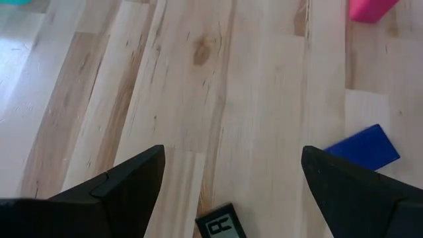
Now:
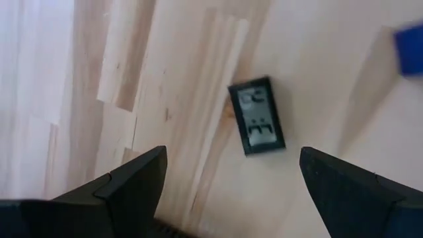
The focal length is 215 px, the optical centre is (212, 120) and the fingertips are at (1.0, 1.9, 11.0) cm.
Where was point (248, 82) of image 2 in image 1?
[213, 212]
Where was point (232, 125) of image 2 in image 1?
out of view
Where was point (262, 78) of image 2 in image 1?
[225, 205]
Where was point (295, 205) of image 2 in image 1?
out of view
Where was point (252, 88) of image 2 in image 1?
[217, 217]
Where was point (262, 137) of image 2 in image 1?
out of view
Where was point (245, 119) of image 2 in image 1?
out of view
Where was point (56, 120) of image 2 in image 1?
out of view
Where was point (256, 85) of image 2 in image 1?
[221, 214]
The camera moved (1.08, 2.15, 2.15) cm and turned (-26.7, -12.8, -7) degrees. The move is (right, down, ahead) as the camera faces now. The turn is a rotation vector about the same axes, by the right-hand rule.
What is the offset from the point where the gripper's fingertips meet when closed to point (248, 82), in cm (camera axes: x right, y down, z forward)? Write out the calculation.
Same point in image 1: (213, 212)
Lens distortion: small
Without the rotation = (213, 212) rotated by (26.7, 12.8, 7) degrees = (256, 110)
Parallax in y = 110 − 82 = 28 px
Pixels from centre = 110 − 120 = -10 px
Depth = (focal length × move down − pixels from centre × move ahead) / parallax = (215 × 2.15 − (-10) × 2.15) / 28 = (462.25 − (-21.5)) / 28 = 483.75 / 28 = 17.3 cm
Right of the camera = (x − centre x) × depth / focal length = (248 − 212) × 17.3 / 215 = 2.9 cm
Down from the camera = (y − centre y) × depth / focal length = (82 − 120) × 17.3 / 215 = -3.1 cm
Offset = (right, down, depth) − fingertips = (2.9, -3.1, 17.3) − (1.0, 1.9, 11.0) = (1.9, -5.0, 6.3) cm
Between the fingers? no
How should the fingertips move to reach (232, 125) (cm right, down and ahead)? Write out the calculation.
Same point in image 1: out of view, so can't triangulate
Depth by eye ≈ 19.7 cm
Right of the camera = (x − centre x) × depth / focal length = (232 − 212) × 19.7 / 215 = 1.8 cm
Down from the camera = (y − centre y) × depth / focal length = (125 − 120) × 19.7 / 215 = 0.5 cm
Offset = (right, down, depth) − fingertips = (1.8, 0.5, 19.7) − (1.0, 1.9, 11.0) = (0.8, -1.4, 8.7) cm
Between the fingers? no
